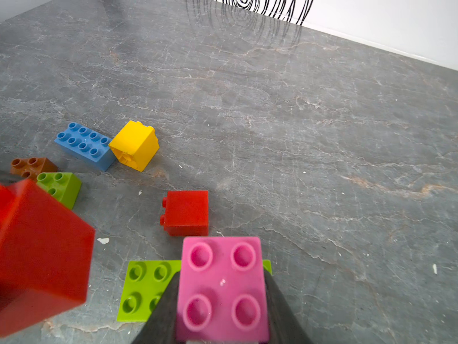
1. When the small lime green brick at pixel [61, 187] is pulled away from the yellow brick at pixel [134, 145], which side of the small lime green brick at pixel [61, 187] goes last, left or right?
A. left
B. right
B
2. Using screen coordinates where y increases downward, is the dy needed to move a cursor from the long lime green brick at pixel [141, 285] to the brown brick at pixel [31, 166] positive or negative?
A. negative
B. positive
A
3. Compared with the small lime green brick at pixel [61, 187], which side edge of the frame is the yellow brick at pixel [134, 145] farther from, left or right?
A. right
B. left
B
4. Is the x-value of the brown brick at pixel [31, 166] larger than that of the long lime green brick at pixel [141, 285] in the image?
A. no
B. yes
A
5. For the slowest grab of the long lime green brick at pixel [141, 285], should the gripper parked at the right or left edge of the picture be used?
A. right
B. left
A
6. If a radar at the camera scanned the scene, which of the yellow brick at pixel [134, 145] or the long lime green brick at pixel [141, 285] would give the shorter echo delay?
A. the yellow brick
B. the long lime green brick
B
